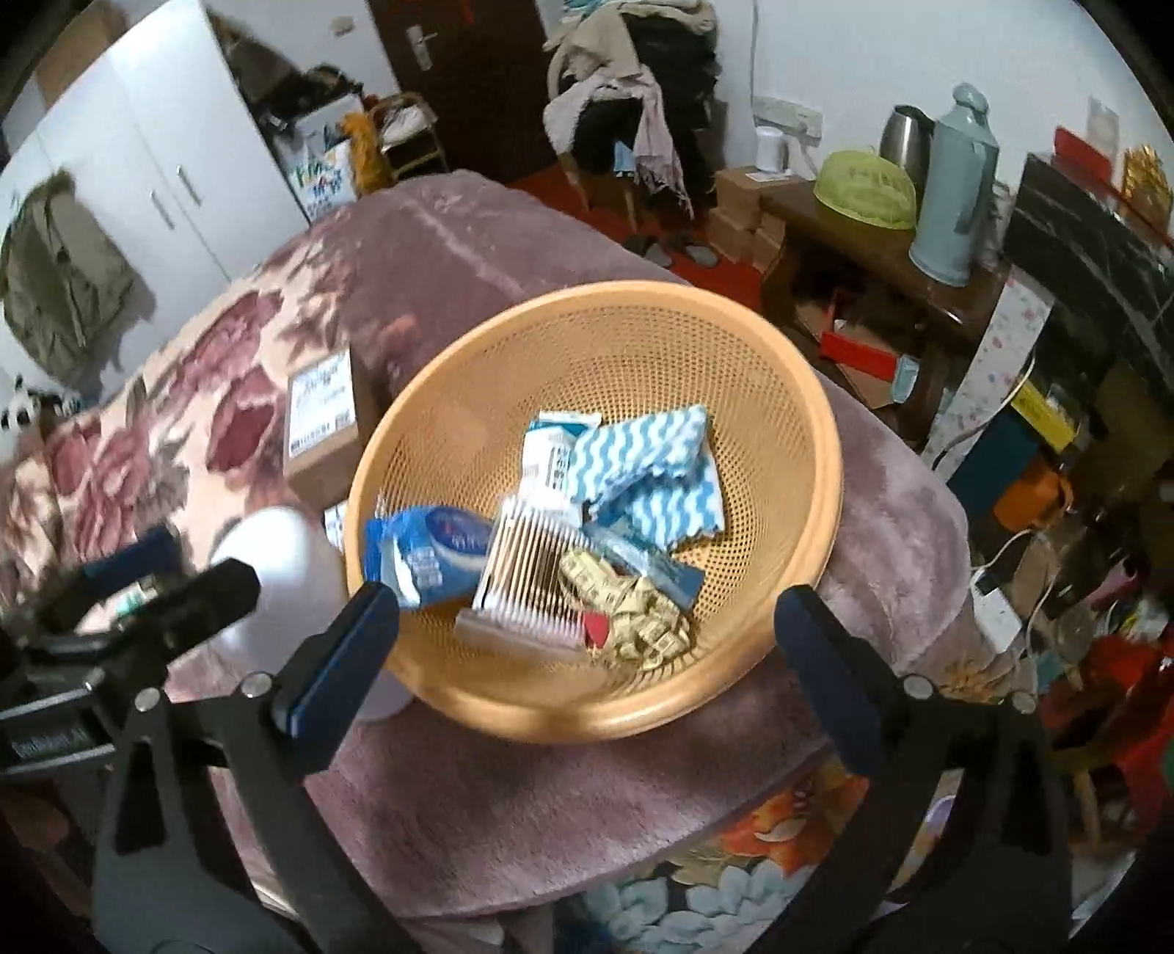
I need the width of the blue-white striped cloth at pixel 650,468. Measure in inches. Roughly 3.7 in.
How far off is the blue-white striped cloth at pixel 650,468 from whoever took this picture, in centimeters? Roughly 25.8 cm.
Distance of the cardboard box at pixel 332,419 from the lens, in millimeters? Roughly 363 mm.
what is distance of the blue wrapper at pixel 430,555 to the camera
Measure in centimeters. Roughly 22.3 cm.
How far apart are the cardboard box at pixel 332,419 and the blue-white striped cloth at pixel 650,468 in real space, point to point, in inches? Roughly 11.3 in.
